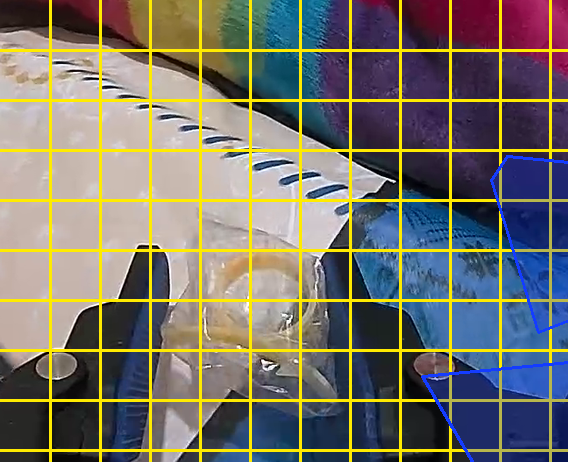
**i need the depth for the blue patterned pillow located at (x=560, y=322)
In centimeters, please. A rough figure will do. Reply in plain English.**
The depth is 15 centimeters.

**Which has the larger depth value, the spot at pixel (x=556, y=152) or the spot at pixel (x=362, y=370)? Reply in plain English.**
the spot at pixel (x=556, y=152)

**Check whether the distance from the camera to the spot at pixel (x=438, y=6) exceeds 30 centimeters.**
no

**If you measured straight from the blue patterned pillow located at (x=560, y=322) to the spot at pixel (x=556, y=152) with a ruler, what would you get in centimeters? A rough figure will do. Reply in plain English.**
About 6 centimeters, straight-line.

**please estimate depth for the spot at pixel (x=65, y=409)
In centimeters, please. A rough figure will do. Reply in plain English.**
It's about 7 centimeters away.

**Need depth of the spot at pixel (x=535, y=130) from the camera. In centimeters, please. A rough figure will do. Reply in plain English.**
The depth is 17 centimeters.

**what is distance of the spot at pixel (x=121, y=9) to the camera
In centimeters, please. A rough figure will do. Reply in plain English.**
Approximately 23 centimeters.

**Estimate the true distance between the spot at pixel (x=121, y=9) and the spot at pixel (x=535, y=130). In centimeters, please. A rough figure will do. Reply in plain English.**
19 centimeters or so.

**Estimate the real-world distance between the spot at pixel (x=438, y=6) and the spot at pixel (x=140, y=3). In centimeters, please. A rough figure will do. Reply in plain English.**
14 centimeters or so.

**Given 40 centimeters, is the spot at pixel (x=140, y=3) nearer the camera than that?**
yes

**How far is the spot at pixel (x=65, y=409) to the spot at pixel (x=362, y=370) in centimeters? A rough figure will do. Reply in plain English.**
Looks like 5 centimeters.

